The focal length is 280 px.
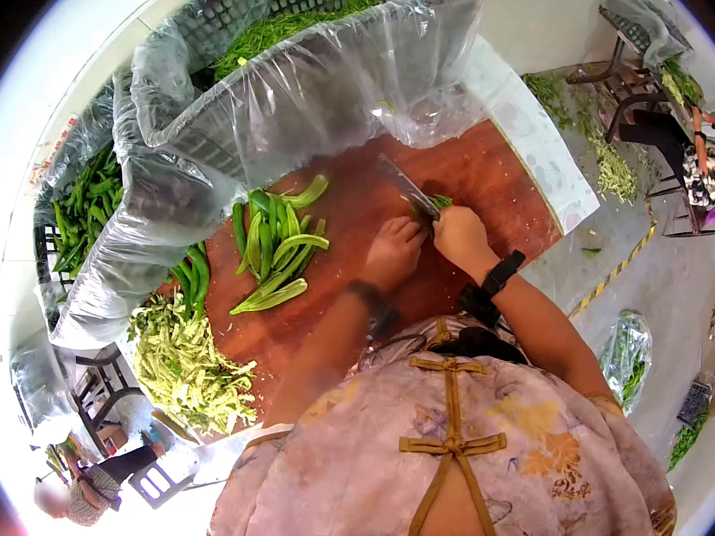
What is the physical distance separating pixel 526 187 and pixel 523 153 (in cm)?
8.3

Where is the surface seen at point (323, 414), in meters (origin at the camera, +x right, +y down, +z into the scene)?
(-0.032, 0.133, 0.223)

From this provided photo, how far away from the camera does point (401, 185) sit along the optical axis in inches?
18.54

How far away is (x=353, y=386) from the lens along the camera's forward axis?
0.251 m

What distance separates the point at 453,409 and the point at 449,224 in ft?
0.814

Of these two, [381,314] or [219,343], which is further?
[219,343]

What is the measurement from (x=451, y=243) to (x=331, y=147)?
25.6 cm

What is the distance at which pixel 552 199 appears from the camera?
18.23 inches

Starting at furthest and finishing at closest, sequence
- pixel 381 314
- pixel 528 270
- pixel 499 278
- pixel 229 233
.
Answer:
pixel 528 270 > pixel 229 233 > pixel 381 314 > pixel 499 278

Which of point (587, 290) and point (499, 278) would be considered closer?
point (499, 278)

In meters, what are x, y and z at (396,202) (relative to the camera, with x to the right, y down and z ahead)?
(0.067, -0.116, 0.472)

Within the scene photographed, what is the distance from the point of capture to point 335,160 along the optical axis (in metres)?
0.488

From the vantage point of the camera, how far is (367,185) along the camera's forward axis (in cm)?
47.9

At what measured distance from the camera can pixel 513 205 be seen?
0.458 m

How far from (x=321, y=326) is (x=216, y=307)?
0.868 ft

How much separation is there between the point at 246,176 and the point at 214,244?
0.163 metres

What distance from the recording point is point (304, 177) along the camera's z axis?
0.491 metres

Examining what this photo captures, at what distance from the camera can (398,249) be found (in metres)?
0.426

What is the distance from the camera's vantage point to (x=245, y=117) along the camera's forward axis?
0.910 ft

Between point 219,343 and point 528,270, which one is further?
point 528,270

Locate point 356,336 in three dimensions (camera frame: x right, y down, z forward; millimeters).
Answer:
(-2, 98, 387)

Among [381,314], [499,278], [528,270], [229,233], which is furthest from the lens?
[528,270]

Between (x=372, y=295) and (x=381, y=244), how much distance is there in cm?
8.3
